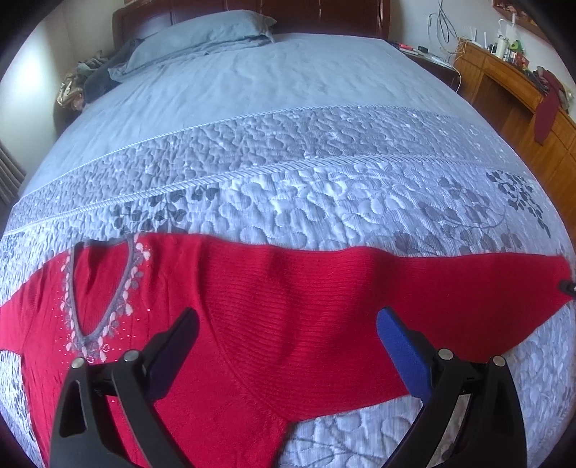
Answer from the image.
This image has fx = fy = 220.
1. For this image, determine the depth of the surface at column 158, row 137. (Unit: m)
0.346
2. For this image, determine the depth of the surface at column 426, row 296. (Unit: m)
0.159
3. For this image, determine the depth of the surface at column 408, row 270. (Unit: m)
0.171
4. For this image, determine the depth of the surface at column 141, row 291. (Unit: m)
0.194
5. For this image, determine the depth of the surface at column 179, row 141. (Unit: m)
0.329
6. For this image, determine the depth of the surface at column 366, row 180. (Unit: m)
0.238
